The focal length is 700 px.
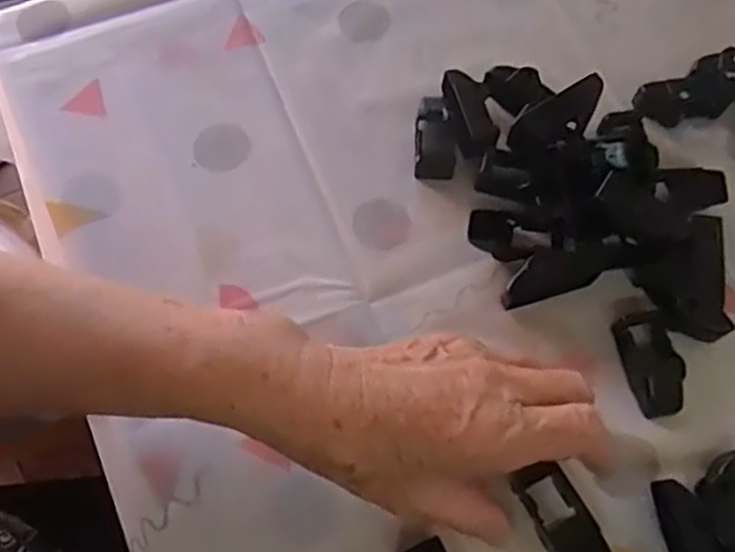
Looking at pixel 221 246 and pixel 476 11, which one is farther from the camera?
pixel 476 11

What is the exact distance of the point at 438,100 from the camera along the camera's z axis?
403 millimetres

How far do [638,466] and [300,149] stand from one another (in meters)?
0.244

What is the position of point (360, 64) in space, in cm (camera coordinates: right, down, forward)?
(-0.4, -12.8, 42.6)

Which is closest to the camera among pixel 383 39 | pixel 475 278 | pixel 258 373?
pixel 258 373

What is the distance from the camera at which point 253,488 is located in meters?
0.340

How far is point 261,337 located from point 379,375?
50mm

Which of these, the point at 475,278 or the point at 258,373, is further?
the point at 475,278

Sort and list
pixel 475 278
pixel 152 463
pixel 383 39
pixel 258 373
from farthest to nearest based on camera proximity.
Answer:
1. pixel 383 39
2. pixel 475 278
3. pixel 152 463
4. pixel 258 373

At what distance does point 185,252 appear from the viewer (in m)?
0.378

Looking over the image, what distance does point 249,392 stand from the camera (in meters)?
0.274

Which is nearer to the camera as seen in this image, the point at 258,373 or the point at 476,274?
the point at 258,373

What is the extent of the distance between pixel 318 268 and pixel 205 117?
11.6 cm

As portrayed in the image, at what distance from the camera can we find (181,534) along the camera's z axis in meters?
0.333

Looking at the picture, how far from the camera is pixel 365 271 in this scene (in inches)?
14.80

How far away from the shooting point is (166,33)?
0.430 metres

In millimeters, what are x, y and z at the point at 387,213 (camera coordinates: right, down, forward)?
(11, -35, 391)

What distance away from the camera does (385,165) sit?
398 mm

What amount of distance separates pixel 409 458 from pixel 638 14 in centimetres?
32.7

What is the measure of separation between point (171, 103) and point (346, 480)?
248 millimetres

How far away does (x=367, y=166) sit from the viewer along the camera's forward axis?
0.398 m

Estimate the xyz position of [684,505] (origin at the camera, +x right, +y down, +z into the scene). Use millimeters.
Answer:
(143, 103, 317)

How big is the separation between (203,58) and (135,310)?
0.654 feet
